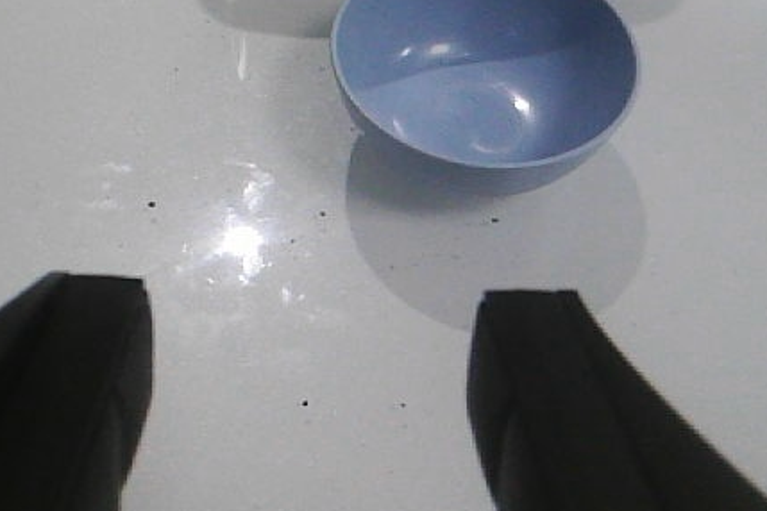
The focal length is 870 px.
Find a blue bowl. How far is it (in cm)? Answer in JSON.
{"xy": [483, 56], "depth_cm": 44.8}
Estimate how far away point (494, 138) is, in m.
0.423
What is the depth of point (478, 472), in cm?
32.8
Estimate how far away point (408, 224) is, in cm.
39.6
